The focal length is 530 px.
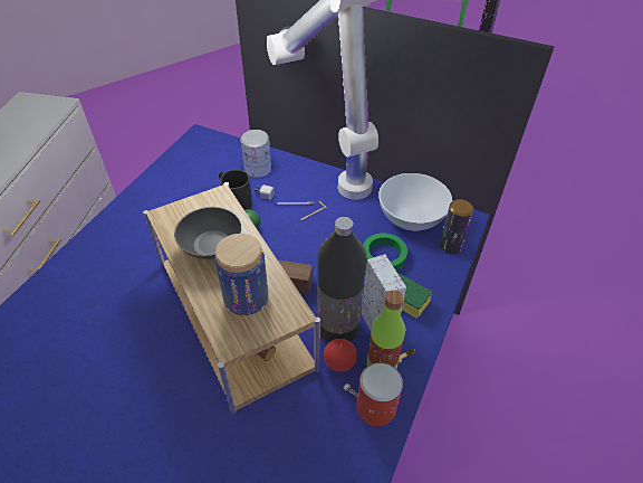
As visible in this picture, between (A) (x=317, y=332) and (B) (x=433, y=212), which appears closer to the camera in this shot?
(A) (x=317, y=332)

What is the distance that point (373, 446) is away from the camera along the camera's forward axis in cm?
94.3

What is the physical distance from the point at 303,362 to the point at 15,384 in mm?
562

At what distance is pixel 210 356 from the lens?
3.431 ft

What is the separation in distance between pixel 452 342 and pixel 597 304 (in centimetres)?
66.0

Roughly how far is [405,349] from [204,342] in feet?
1.345

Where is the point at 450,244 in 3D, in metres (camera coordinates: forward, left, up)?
(1.228, -0.299, -0.007)

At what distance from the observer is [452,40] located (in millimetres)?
1407

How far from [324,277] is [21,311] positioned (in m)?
0.685

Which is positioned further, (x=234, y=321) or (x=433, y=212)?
(x=433, y=212)

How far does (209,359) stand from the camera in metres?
1.041

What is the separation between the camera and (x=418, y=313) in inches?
43.94

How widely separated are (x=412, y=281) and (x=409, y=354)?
6.67 inches

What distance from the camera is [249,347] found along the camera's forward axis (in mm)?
878

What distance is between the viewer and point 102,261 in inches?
48.51

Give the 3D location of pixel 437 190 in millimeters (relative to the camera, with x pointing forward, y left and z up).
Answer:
(1337, -291, 128)

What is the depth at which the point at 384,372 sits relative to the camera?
36.27 inches

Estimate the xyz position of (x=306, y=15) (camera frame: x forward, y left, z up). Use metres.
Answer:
(1.192, 0.034, 0.506)

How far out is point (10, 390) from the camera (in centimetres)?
100.9

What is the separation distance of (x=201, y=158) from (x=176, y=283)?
0.460 meters
